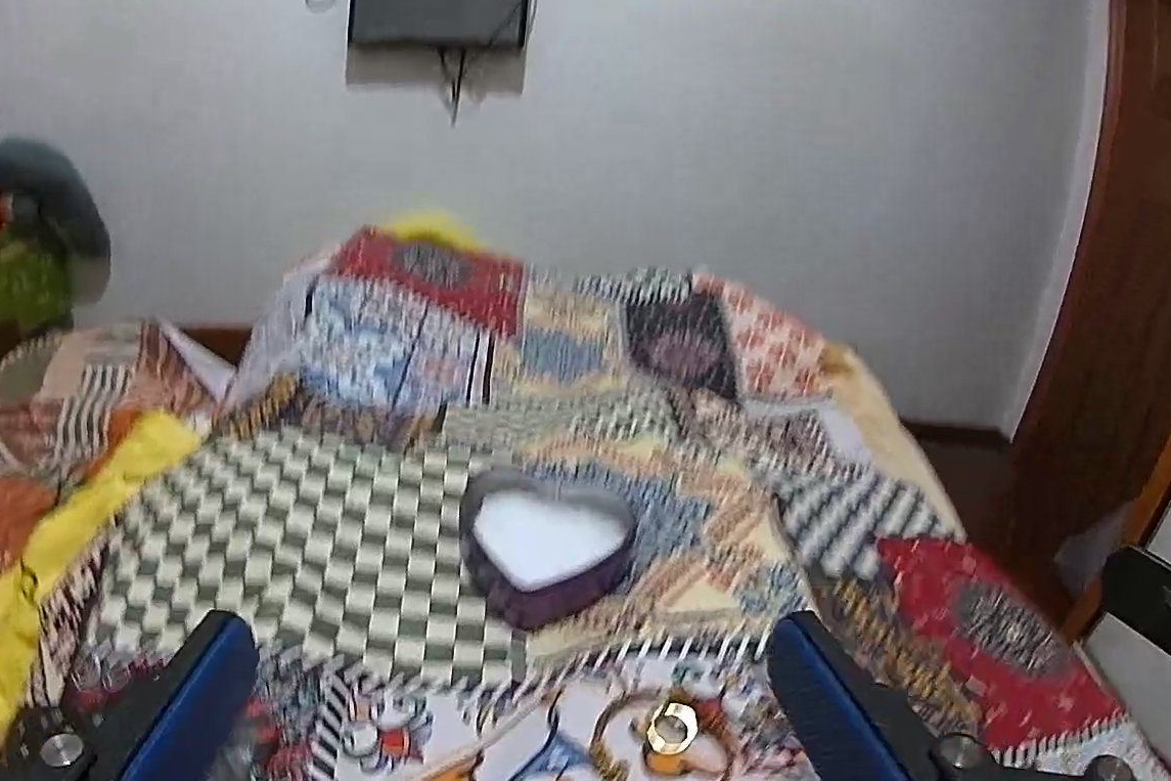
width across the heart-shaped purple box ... 0.090 m.
